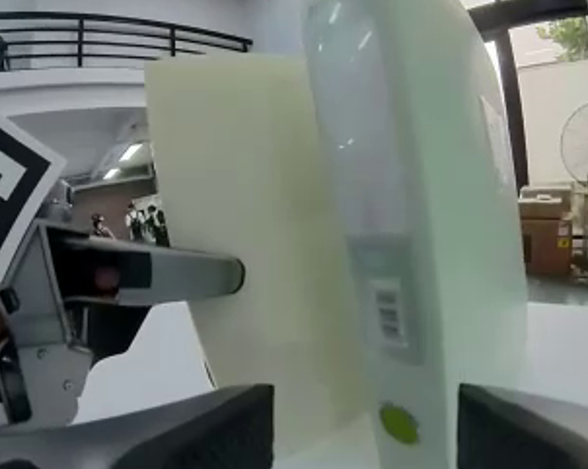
(1) For this photo, is pixel (143,296) or pixel (583,43) closer to the camera?
Solution: Pixel (143,296)
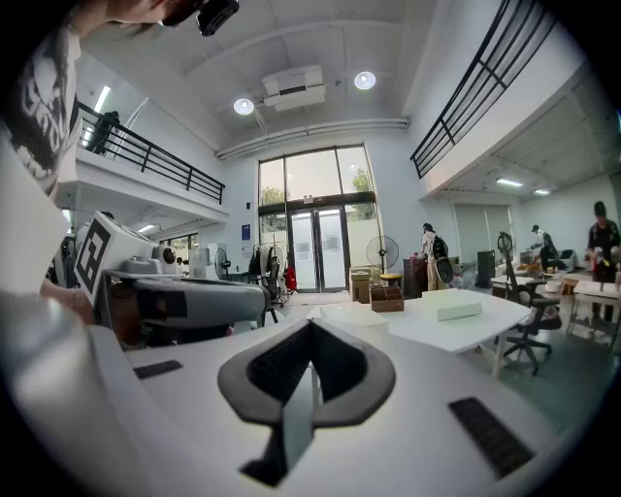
(2) For this photo, is pixel (309,303) or pixel (349,182) closer to the camera?
Solution: Pixel (309,303)
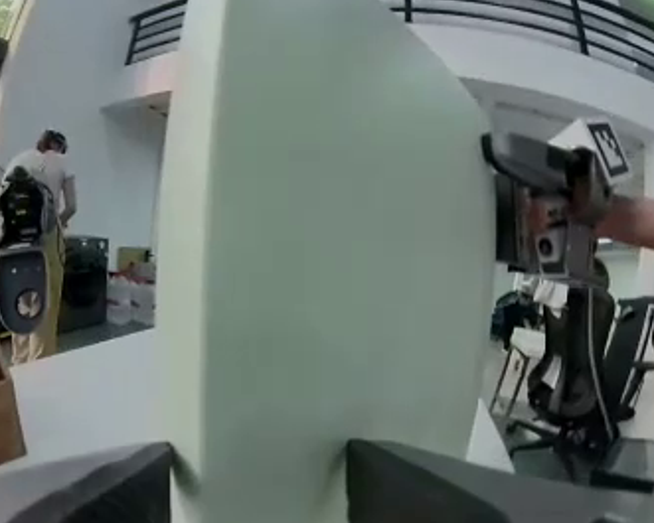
(3) For this photo, is pixel (123,152) or pixel (129,298) closer to the camera?
Solution: Pixel (129,298)
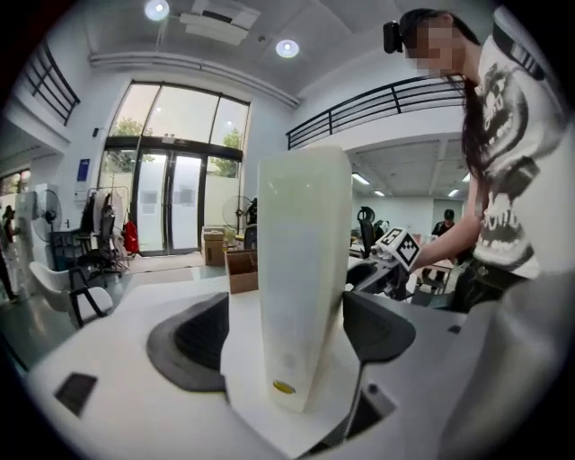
(4) For this photo, is pixel (295,108) or pixel (402,254) closer to the camera?
Solution: Pixel (402,254)
